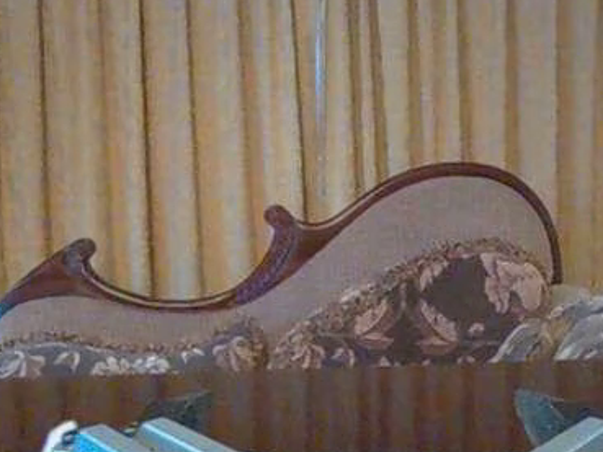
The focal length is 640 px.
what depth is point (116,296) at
That's 1.85m.
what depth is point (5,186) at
That's 2.37m.
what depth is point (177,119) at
That's 2.35m.
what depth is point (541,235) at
That's 1.79m.
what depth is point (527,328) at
That's 1.34m.
